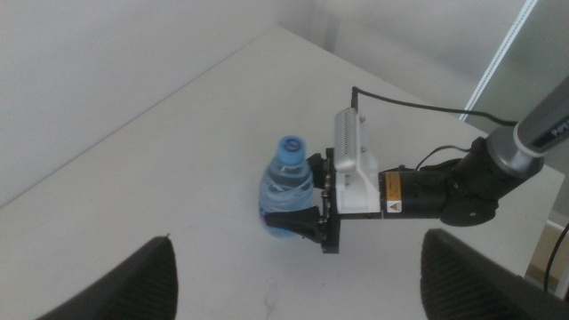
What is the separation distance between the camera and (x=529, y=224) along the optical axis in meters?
0.592

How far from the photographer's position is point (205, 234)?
0.556m

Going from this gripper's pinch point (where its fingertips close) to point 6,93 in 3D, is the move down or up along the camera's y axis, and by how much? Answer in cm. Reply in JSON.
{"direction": "up", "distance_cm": 10.9}

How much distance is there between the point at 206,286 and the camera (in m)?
0.509

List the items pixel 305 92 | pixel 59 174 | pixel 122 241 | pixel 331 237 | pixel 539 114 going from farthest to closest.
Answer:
pixel 305 92, pixel 59 174, pixel 122 241, pixel 331 237, pixel 539 114

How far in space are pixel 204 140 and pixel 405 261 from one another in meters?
0.360

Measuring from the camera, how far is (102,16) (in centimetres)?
52.3

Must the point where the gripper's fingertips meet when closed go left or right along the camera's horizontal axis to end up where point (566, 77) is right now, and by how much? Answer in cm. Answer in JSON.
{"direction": "right", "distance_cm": 20.9}

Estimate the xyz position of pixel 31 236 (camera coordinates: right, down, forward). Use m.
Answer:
(-0.343, 0.104, 0.549)

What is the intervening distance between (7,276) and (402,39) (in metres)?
0.813

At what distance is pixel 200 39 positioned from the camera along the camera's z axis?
0.693m

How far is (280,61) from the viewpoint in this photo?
79.6 centimetres

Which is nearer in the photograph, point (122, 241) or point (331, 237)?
point (331, 237)

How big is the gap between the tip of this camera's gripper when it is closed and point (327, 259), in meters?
0.434

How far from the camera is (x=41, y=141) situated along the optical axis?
21.48 inches

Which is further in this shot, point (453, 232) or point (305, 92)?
point (305, 92)

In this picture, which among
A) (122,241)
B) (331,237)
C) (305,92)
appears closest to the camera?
(331,237)

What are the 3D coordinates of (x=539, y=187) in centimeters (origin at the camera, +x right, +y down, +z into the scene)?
(40.0, 4.2, 63.6)

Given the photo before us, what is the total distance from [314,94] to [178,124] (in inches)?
9.69

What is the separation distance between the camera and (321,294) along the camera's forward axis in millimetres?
505

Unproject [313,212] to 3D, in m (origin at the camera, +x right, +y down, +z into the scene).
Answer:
(0.033, 0.060, 0.461)

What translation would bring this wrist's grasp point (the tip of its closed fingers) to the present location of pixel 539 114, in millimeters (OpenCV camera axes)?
(204, -69, 210)

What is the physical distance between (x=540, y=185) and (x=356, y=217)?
1.242ft

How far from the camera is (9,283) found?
0.507 meters

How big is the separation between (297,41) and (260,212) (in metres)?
0.459

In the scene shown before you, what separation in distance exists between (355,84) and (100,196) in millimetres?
473

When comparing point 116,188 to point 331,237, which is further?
point 116,188
